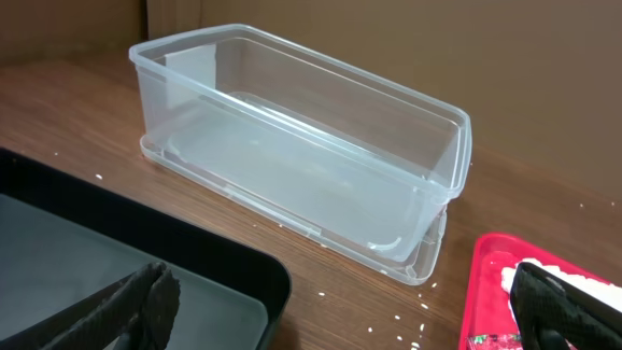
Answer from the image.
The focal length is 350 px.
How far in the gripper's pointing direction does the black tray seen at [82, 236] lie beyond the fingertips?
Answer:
Roughly 14.0 cm.
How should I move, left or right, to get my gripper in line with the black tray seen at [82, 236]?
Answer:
That's left.
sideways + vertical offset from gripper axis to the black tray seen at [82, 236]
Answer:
You'd move 20.1 cm to the left and 9.9 cm down.
